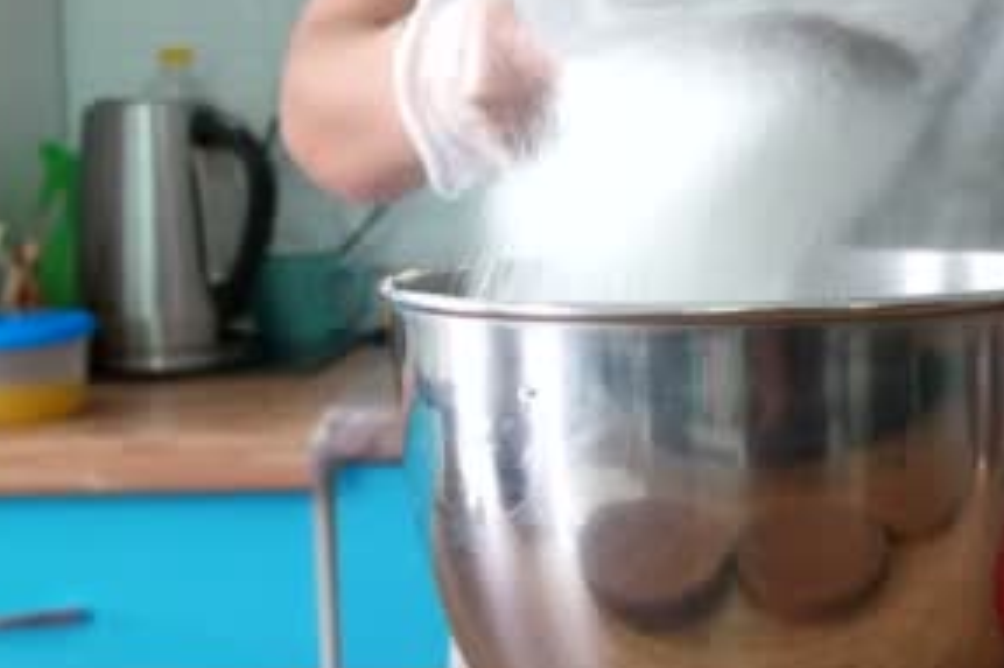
(1) Please compare the electric kettle located at (166, 232) and the stainless steel mixing bowl located at (757, 547) and say which is nearer to the camera.
(a) the electric kettle (b) the stainless steel mixing bowl
Solution: b
(2) How long is the electric kettle located at (166, 232) in actual size?
(a) 0.4 ft (b) 0.7 ft (c) 0.3 ft
Solution: b
(3) what is distance of the plastic container located at (19, 365) to the camera
(a) 3.3 ft (b) 6.5 ft
Solution: b
